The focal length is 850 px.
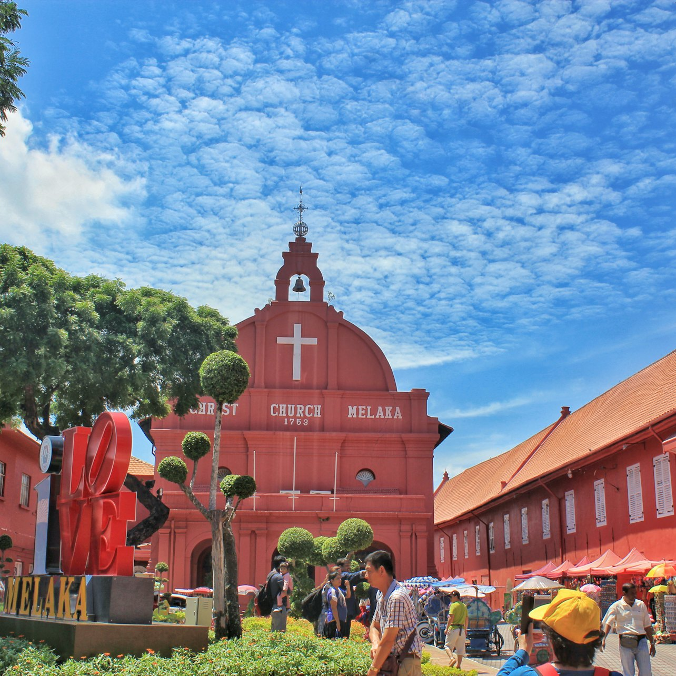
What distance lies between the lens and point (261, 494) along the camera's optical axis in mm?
28656

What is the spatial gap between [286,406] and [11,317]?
14.2 metres

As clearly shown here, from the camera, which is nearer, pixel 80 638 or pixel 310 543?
pixel 80 638

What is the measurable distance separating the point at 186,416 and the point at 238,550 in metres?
5.43

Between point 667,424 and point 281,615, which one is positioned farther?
point 667,424

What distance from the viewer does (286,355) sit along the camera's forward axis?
3145 cm

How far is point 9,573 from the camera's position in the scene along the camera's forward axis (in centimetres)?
2611

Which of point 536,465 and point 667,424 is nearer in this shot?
point 667,424

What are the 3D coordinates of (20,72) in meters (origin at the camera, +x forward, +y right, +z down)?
(12.77, -4.80, -4.00)

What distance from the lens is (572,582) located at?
22922 millimetres

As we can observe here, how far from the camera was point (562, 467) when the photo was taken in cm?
2498

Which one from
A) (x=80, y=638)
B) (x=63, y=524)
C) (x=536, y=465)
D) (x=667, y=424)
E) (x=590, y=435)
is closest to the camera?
(x=80, y=638)

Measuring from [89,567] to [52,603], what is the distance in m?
0.56

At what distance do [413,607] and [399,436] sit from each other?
2492 centimetres

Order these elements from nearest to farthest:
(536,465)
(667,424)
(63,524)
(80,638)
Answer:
(80,638) < (63,524) < (667,424) < (536,465)

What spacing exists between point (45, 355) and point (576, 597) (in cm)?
1596

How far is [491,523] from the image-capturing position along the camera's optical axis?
35.1 metres

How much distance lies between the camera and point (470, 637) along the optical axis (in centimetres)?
1652

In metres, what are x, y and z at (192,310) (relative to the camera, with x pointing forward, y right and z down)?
(21.41, -3.67, -0.70)

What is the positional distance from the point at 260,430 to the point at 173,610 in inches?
440

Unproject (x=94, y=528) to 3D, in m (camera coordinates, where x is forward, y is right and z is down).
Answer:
(9.90, -2.85, 2.23)

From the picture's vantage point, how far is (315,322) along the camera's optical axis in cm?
3180

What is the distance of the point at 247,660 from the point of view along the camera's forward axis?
844cm
